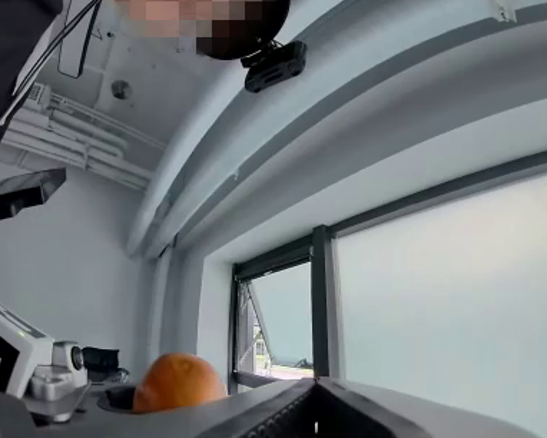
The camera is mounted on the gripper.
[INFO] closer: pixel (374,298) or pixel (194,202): pixel (374,298)
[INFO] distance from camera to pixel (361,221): 99.0 cm
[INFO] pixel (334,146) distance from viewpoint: 89.2 cm
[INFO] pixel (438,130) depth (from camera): 55.1 cm
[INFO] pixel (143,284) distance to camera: 213.9 cm
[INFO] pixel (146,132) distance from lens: 230.9 cm
